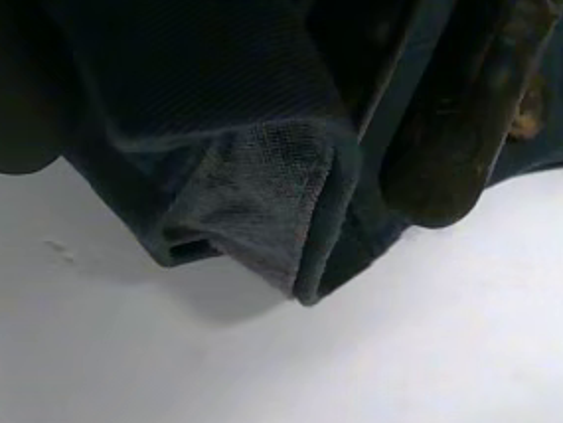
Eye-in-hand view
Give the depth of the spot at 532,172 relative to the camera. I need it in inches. Around 8.8 in
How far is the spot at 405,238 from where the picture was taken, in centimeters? Around 19.7 cm
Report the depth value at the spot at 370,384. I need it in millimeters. Around 186 mm
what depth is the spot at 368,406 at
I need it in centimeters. Around 18.5 cm
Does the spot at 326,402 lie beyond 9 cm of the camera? Yep
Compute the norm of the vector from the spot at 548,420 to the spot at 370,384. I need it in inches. Around 2.3 in
